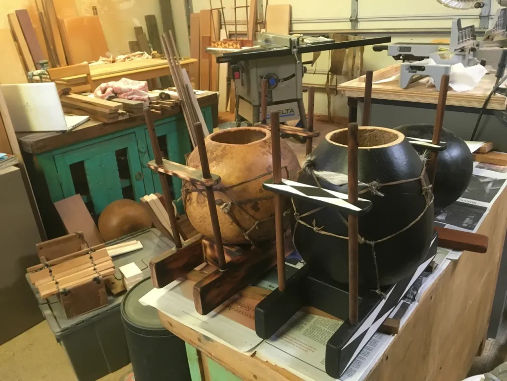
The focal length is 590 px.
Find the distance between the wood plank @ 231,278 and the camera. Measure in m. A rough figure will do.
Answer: 1.45
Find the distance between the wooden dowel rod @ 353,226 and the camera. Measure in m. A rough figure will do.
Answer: 1.14
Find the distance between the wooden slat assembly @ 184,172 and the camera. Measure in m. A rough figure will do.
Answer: 1.38
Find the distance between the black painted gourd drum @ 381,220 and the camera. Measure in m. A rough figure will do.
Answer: 1.22
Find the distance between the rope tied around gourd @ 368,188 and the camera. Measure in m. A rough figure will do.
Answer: 1.20
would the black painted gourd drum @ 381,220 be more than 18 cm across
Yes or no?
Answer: Yes
